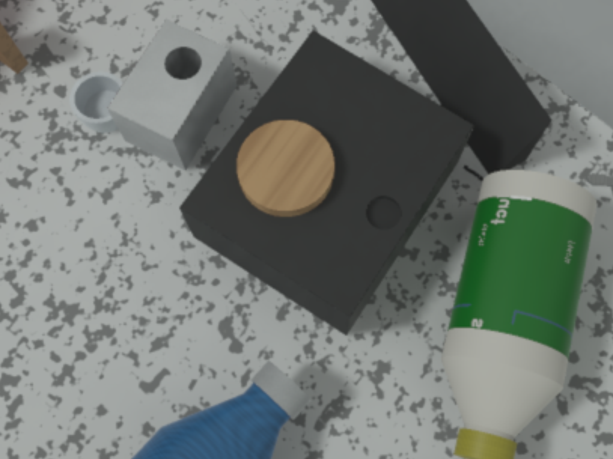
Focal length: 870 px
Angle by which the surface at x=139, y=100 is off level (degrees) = 0°
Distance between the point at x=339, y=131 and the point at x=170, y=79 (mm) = 100 mm
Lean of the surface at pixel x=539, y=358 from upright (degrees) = 67°
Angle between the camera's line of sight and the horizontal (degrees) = 74°
